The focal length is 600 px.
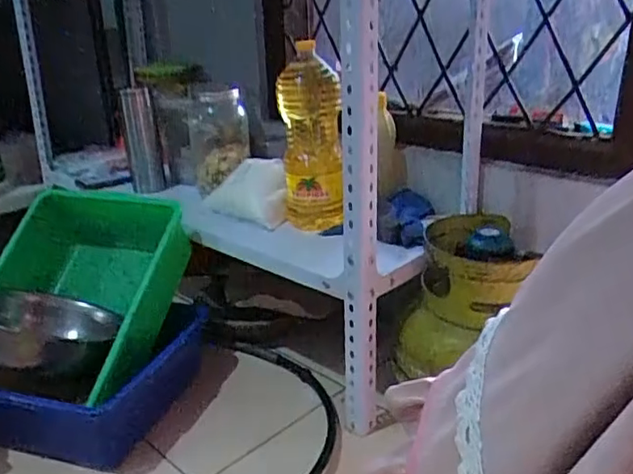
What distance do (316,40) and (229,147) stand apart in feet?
1.088

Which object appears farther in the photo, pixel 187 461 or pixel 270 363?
pixel 270 363

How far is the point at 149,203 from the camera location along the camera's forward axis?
3.345ft

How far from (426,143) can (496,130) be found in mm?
128

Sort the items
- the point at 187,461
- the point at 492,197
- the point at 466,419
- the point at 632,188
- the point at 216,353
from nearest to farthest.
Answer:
the point at 632,188 → the point at 466,419 → the point at 187,461 → the point at 492,197 → the point at 216,353

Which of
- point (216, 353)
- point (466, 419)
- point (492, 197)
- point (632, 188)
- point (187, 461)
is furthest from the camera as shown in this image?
point (216, 353)

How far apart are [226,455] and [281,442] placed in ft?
0.279

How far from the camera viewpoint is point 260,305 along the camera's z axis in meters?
1.106

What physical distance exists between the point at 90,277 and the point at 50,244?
0.298ft

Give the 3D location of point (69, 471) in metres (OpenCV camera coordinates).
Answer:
(-0.347, 0.328, 0.834)

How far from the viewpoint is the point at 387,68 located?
0.938 meters

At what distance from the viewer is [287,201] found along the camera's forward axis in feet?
3.243

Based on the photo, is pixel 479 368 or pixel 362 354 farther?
pixel 362 354

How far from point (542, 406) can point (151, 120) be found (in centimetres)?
111.8

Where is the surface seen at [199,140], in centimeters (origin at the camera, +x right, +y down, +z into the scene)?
(-22.6, -18.6, 114.5)

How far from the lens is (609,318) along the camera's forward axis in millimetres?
217

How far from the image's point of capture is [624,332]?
8.16 inches

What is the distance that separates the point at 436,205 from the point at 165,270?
47.4 cm

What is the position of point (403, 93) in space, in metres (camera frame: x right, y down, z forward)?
(0.151, -0.250, 1.039)

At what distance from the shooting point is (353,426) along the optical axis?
879 mm

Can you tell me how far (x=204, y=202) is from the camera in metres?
1.085

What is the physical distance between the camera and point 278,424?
0.911 m
